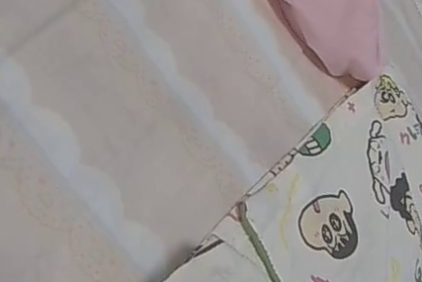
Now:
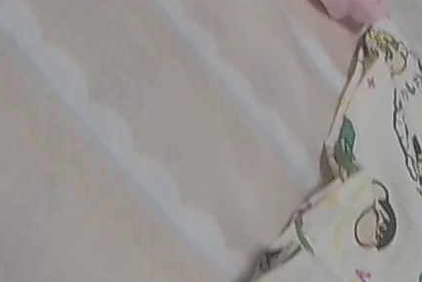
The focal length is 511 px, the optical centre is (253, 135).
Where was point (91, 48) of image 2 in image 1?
[85, 114]
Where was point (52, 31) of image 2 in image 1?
[47, 96]
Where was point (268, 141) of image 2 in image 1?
[261, 205]
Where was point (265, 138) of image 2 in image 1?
[258, 201]
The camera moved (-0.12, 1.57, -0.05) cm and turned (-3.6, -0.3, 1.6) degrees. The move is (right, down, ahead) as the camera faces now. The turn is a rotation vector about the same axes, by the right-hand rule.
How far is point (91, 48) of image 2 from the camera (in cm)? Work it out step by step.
Same point in image 1: (85, 114)
Lens distortion: too large to triangulate
Depth by eye ≈ 19.9 cm
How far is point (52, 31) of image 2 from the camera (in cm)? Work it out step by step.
Same point in image 1: (47, 96)
Lens distortion: too large to triangulate
Depth by eye ≈ 18.8 cm
